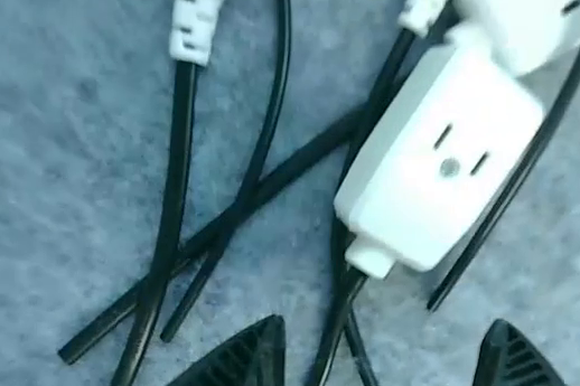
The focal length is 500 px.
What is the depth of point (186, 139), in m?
0.128
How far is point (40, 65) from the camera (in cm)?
12.6
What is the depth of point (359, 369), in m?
0.141
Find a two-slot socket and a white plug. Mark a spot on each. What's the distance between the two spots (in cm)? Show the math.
Two-slot socket: pixel (449, 167), depth: about 11.4 cm
White plug: pixel (461, 122), depth: about 11.1 cm
Offset across the image: about 1.0 cm
Depth offset = 11.4 - 11.1 = 0.3 cm
Total distance = sqrt(offset across the image^2 + depth offset^2) = sqrt(1.0^2 + 0.3^2) = 1.0 cm
